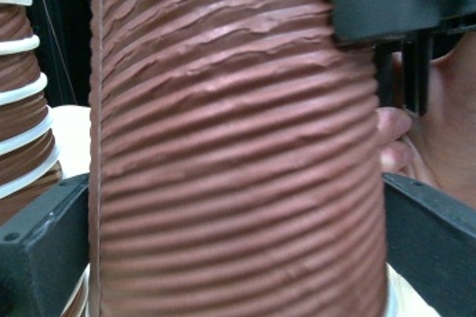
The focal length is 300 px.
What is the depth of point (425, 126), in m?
0.14
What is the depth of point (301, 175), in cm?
5.5
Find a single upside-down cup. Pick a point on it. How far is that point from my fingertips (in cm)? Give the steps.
Where the fingertips would meet: at (229, 185), depth ≈ 11.4 cm
Single upside-down cup: at (236, 171), depth ≈ 5.4 cm
Ahead = object depth - fingertip depth = 5.4 - 11.4 = -6.0 cm
Right of the fingertips ≈ -0.4 cm
Down from the fingertips ≈ -0.6 cm
Total distance = √(ahead² + right² + down²) = √((-6.0)² + (-0.4)² + (-0.6)²) = 6.0 cm
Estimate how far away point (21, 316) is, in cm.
6.1
